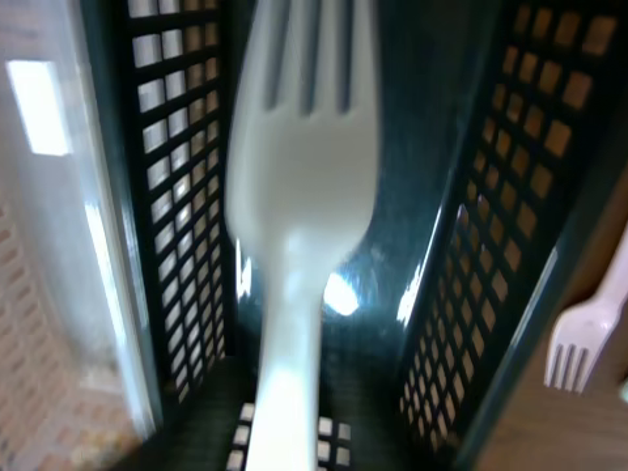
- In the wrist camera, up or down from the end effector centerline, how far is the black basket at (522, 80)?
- Moving 6.0 cm up aligns it.
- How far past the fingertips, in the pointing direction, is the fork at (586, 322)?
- 10.1 cm in the pointing direction.
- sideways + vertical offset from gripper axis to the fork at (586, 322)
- It's 14.9 cm right and 5.5 cm down.
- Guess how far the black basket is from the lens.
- About 13.6 cm.
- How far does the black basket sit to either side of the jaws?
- That's 7.6 cm right.
